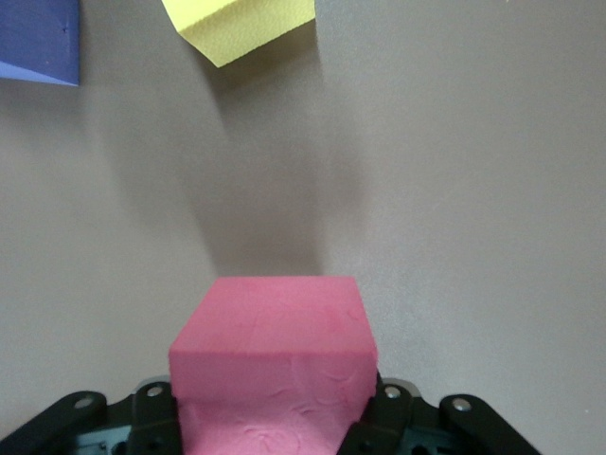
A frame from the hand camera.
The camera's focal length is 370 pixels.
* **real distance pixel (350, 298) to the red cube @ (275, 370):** 2.0 in
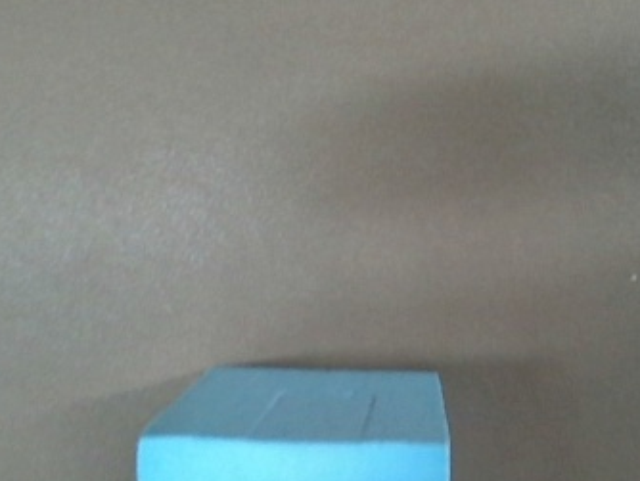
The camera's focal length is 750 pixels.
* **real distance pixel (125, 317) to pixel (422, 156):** 3.4 in
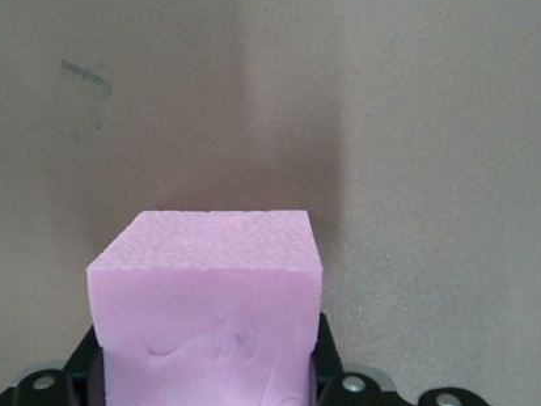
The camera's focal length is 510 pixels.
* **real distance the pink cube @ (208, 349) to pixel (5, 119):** 4.4 in
